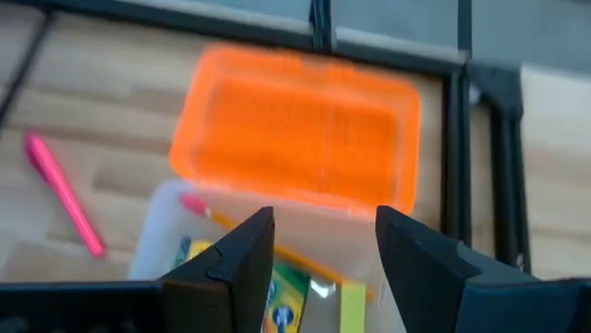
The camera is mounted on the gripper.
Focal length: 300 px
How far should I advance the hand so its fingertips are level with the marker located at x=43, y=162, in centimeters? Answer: Approx. 16.2 centimeters.
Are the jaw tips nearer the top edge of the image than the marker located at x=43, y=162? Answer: No.
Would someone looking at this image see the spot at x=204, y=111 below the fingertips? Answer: No.
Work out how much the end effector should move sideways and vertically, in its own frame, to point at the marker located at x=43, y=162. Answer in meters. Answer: 0.249 meters left / 0.035 meters down.
